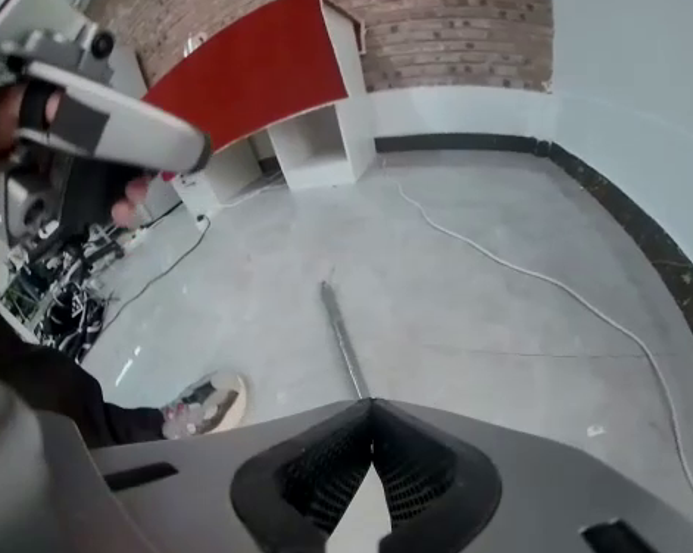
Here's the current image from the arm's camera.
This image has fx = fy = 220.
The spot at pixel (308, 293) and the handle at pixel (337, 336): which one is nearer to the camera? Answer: the handle at pixel (337, 336)
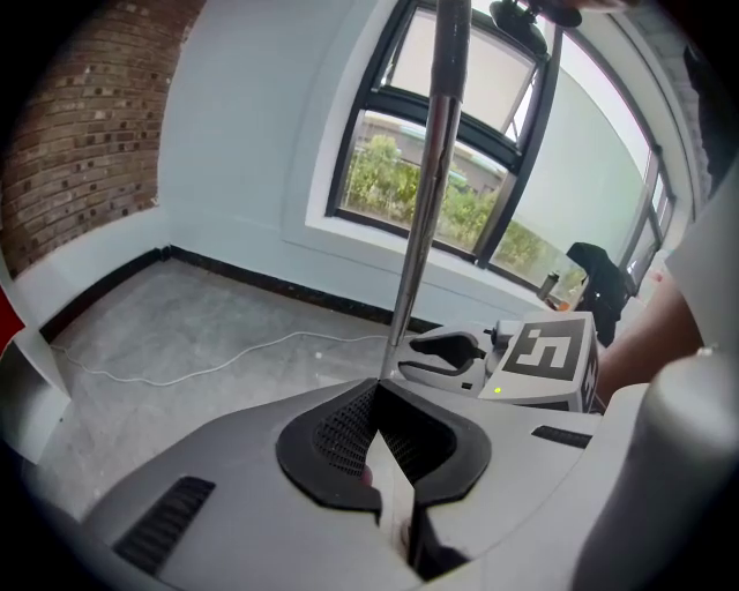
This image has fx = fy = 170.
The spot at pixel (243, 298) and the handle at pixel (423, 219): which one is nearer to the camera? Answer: the handle at pixel (423, 219)
